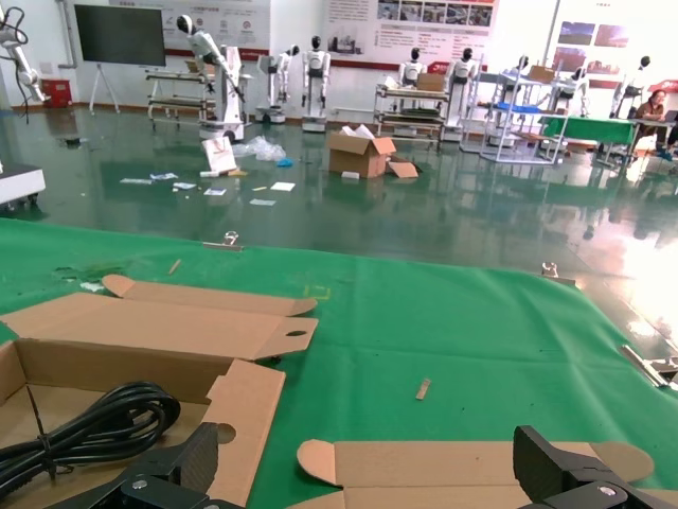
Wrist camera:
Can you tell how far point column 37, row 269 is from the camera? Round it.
62 centimetres
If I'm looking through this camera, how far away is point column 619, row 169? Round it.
497 centimetres
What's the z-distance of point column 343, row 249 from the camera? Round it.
261 centimetres
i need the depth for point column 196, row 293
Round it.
60 centimetres
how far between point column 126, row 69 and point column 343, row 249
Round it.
479 centimetres
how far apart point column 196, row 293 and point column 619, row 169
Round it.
575 centimetres
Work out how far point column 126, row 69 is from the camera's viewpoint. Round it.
551 centimetres
